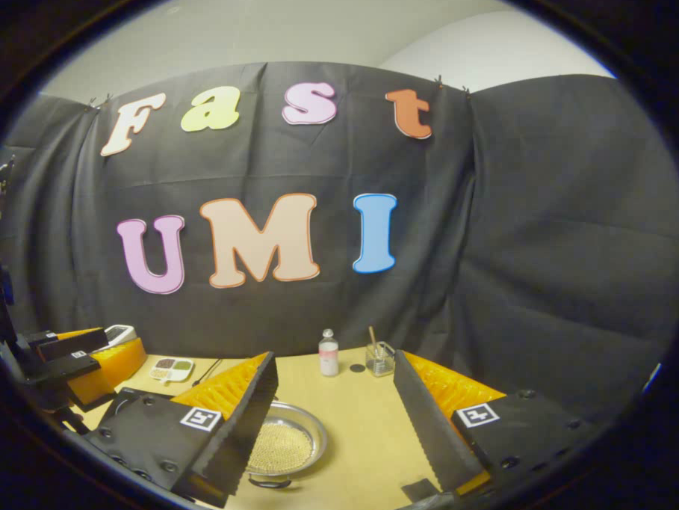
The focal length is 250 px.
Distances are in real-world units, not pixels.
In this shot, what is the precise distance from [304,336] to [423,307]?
1.586 feet

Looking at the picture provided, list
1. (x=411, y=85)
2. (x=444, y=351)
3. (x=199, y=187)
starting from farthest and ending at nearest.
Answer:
1. (x=444, y=351)
2. (x=411, y=85)
3. (x=199, y=187)

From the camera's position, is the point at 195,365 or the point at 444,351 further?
the point at 444,351

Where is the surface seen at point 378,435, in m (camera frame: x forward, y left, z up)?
(0.408, -0.096, -0.485)

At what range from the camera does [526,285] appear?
579mm

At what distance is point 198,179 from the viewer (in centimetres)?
62.5

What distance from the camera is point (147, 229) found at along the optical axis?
0.611m

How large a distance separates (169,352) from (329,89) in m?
1.289

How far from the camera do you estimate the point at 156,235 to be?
0.624 metres

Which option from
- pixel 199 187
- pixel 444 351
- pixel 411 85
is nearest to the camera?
pixel 199 187

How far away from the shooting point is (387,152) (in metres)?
0.741

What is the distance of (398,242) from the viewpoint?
0.812m

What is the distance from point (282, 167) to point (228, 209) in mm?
221

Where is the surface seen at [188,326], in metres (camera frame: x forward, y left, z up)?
(0.710, 0.549, -0.294)

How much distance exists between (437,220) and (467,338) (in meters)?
0.542

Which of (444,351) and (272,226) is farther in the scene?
(444,351)

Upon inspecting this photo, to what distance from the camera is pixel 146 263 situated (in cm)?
63.4

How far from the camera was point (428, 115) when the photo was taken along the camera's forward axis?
75.1cm

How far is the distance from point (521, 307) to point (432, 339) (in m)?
0.455

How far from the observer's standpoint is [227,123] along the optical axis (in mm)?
612

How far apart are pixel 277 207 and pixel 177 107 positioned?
59.0 cm

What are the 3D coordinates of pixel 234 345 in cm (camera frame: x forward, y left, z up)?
(76.3, 38.4, -37.9)
